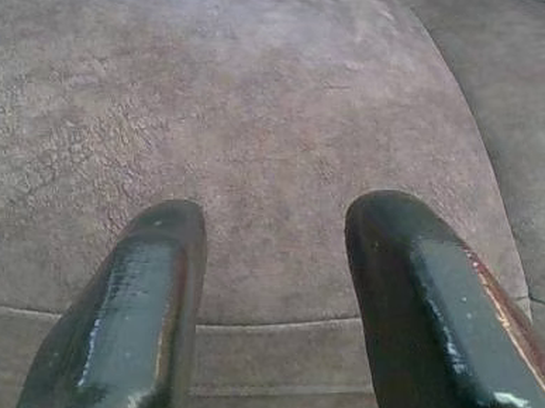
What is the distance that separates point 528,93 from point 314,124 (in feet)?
0.69

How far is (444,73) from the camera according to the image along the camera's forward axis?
424mm

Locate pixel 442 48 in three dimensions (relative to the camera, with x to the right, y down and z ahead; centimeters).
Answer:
(14.2, -13.1, 47.7)

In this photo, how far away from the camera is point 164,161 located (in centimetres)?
27.0

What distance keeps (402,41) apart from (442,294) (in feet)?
1.28

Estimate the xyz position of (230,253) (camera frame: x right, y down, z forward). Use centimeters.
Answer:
(-2.0, 2.3, 27.0)

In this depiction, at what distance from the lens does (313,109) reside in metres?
0.32

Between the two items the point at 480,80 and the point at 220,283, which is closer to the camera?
the point at 220,283

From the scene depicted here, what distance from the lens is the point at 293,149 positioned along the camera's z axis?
30.0 centimetres

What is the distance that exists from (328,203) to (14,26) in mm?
191

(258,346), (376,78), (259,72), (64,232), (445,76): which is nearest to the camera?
(64,232)

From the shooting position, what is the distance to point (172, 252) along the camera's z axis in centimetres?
7.3

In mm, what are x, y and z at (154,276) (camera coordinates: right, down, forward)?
(-14, 9, 67)

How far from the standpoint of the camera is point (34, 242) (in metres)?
0.24

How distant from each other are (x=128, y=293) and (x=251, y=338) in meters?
0.22

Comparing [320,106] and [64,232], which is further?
[320,106]

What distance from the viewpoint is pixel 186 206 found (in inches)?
3.70

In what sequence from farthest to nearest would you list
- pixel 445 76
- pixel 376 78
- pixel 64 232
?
pixel 445 76 > pixel 376 78 > pixel 64 232

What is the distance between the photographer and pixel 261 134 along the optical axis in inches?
11.72

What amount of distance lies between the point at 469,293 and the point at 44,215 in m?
0.22

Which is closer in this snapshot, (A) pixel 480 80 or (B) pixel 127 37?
(B) pixel 127 37

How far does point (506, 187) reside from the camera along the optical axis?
14.51 inches

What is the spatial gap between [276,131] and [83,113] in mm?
100
